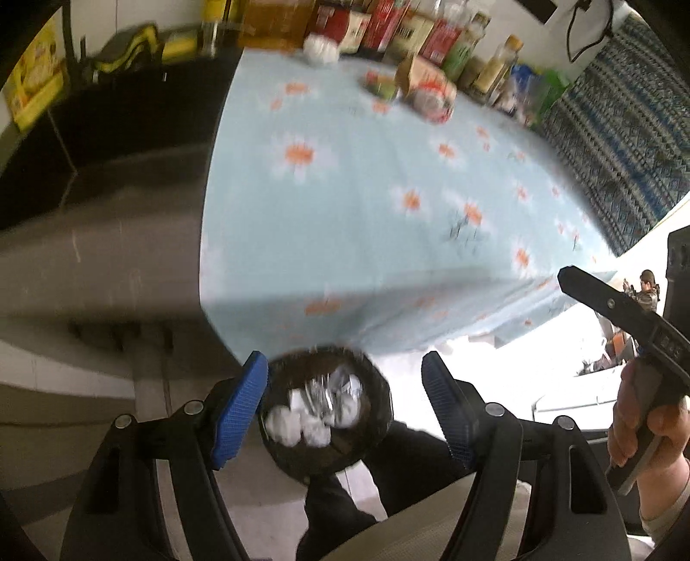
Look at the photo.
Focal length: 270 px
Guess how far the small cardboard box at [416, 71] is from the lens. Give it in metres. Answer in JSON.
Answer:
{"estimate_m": 0.277}
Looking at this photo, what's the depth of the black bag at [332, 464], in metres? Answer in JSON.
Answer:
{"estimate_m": 0.434}
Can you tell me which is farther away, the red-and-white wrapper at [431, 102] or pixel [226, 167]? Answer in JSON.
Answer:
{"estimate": "red-and-white wrapper at [431, 102]"}
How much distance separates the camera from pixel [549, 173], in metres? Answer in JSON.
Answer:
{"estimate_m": 0.416}
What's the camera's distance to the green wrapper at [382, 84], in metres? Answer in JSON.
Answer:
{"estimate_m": 0.271}
